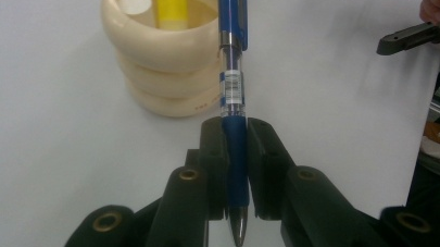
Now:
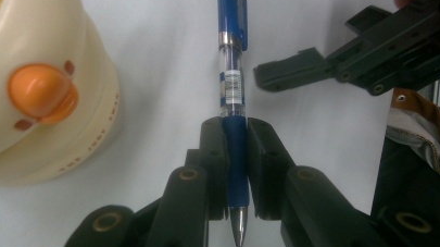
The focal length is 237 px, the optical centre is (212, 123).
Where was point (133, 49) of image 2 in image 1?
hidden
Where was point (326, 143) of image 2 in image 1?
[369, 139]
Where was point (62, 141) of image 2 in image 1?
[211, 84]
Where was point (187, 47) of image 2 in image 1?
[270, 64]
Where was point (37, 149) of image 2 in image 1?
[204, 81]
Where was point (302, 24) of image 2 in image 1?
[352, 61]
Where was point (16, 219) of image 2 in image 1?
[158, 140]
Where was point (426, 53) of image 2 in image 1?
moved
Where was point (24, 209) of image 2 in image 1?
[163, 135]
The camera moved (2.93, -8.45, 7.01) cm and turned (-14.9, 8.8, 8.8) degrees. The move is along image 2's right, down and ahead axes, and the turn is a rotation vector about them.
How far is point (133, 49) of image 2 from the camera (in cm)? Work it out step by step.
Same point in image 1: hidden, so can't triangulate
Depth by eye ≈ 17.3 cm
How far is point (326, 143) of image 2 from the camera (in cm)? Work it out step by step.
Same point in image 1: (369, 139)
Lens distortion: small
Corrected for the turn = (369, 139) rotated by (14.9, -8.8, -8.8) degrees = (321, 58)
Parallax in y = 58 - 143 = -85 px
Pixels from centre = 58 - 123 = -65 px
Depth = (focal length · move down - pixels from centre · move ahead) / parallax = (237 · (-8.45) - (-65) · 7.01) / (-85) = (-2002.65 - (-455.65)) / (-85) = -1547 / (-85) = 18.2 cm
